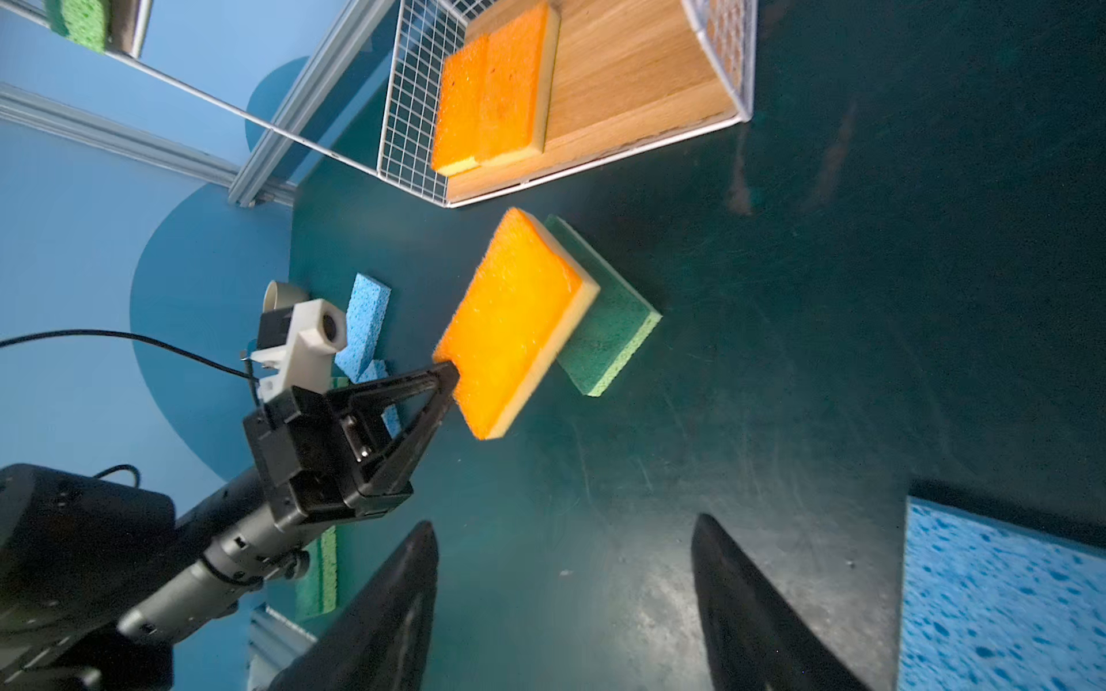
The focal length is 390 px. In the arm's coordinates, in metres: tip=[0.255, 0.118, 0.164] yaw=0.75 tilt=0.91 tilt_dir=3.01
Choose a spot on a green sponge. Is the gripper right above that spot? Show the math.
Green sponge: pixel (620, 320)
Spot straight below the gripper: (735, 469)
Gap right in the image ≈ -0.058 m
Gap up in the image ≈ 0.083 m
Image right, in the arm's axes = (cos(yaw), sin(yaw)) = (cos(0.75), sin(0.75)) = (0.732, 0.682)
Image up, in the arm's axes = (-sin(yaw), cos(yaw)) = (-0.682, 0.732)
Move = gap right × image right + gap up × image up = -0.058 × (0.732, 0.682) + 0.083 × (-0.682, 0.732) = (-0.099, 0.021) m
New position = tip + move = (0.255, 0.118) + (-0.099, 0.021) = (0.156, 0.139) m
Distance to move = √((-0.099)² + 0.021²) = 0.101 m
Lined up (within 0.02 m)? 0.101 ≥ 0.02, so no
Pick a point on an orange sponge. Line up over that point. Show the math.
Orange sponge: pixel (531, 293)
Spot straight below the gripper: (735, 469)
Gap right in the image ≈ -0.073 m
Gap up in the image ≈ 0.087 m
Image right, in the arm's axes = (cos(yaw), sin(yaw)) = (cos(0.75), sin(0.75)) = (0.732, 0.682)
Image up, in the arm's axes = (-sin(yaw), cos(yaw)) = (-0.682, 0.732)
Move = gap right × image right + gap up × image up = -0.073 × (0.732, 0.682) + 0.087 × (-0.682, 0.732) = (-0.113, 0.014) m
New position = tip + move = (0.255, 0.118) + (-0.113, 0.014) = (0.142, 0.132) m
Distance to move = √((-0.113)² + 0.014²) = 0.114 m
Lined up before moving (within 0.02 m)? 0.114 ≥ 0.02, so no
